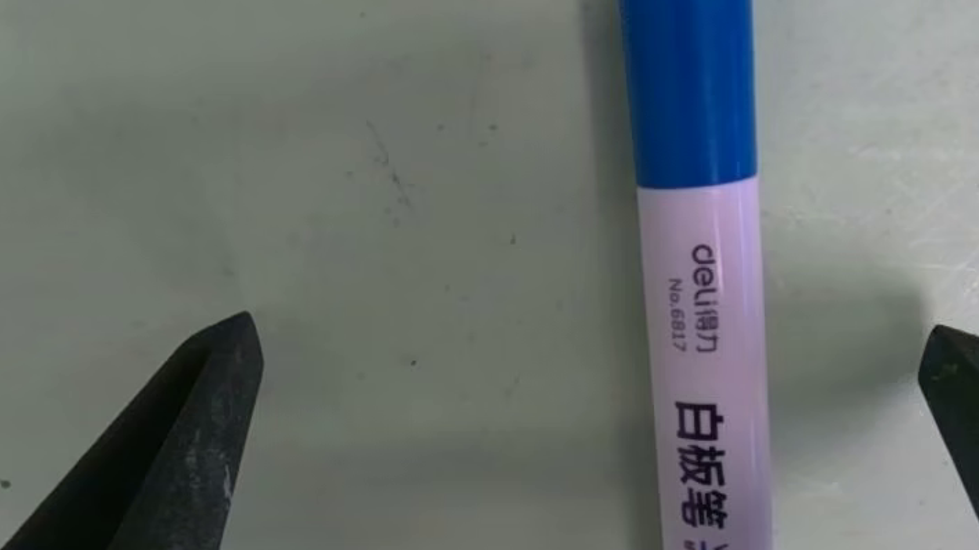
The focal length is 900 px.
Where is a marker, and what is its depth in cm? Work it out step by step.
Position in the image: (715, 449)
Opposite edges: (652, 361), (764, 354)
Size in pixels = √((764 − 652)² + (361 − 354)²) = 112 px
Actual size ≈ 1.5 cm
Distance from the camera = focal length × actual size ÷ size in pixels = 900 × 1.5 ÷ 112 = 12.1 cm
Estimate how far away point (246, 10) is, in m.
0.117
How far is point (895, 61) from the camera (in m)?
0.119
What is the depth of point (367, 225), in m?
0.126
